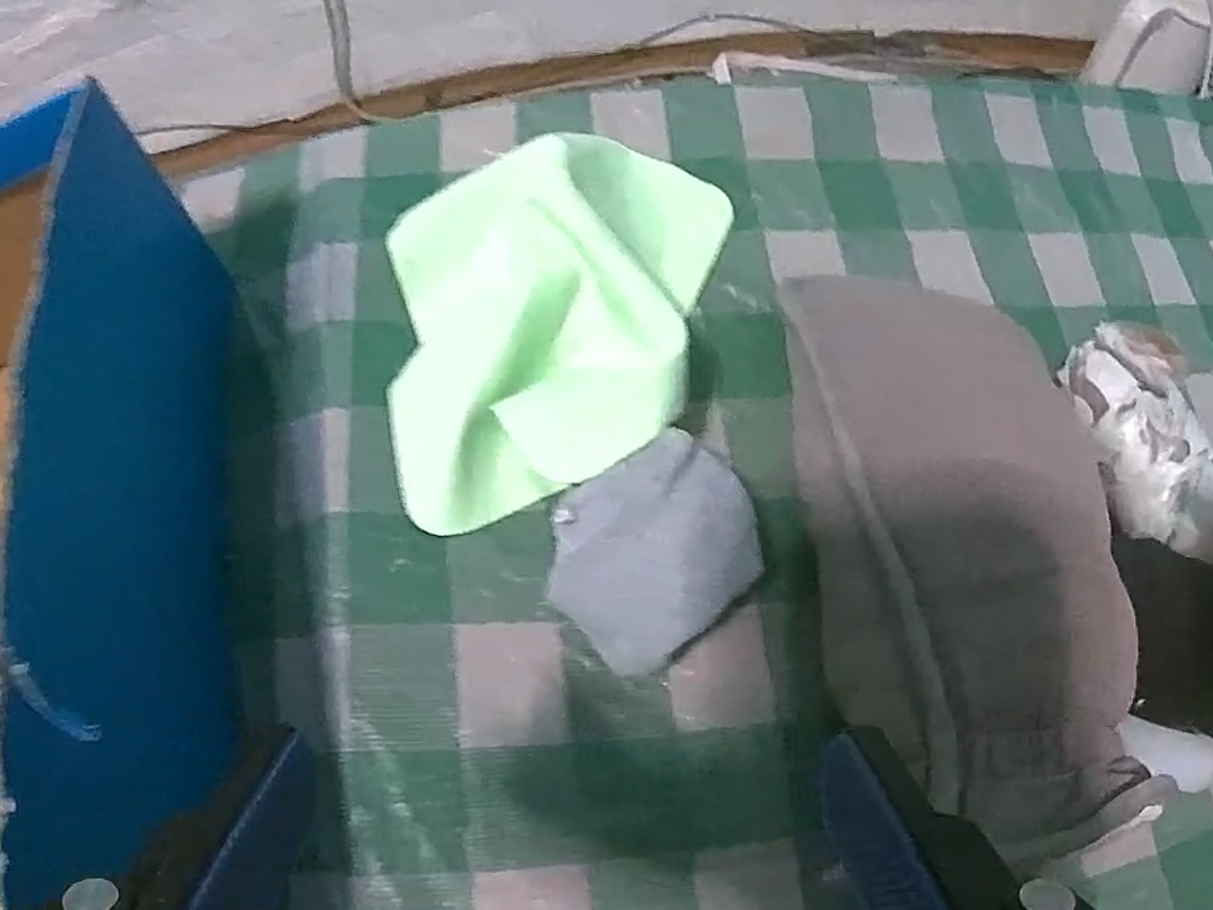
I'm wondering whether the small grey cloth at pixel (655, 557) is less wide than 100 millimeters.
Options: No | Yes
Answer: Yes
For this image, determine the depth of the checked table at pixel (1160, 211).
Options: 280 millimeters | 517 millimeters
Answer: 280 millimeters
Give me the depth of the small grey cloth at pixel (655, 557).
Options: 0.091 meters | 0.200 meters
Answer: 0.200 meters
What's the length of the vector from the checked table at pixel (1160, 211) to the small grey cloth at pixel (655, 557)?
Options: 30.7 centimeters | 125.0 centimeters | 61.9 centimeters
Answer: 30.7 centimeters
